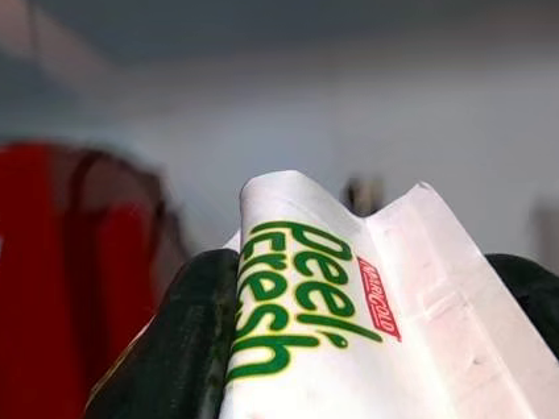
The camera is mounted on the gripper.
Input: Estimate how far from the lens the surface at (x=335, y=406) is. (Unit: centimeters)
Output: Around 6.1 cm
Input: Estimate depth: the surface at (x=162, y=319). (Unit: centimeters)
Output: Around 7.0 cm
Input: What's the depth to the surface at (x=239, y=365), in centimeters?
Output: Around 6.5 cm
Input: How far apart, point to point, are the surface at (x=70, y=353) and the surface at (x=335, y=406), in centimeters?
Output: Around 29.6 cm
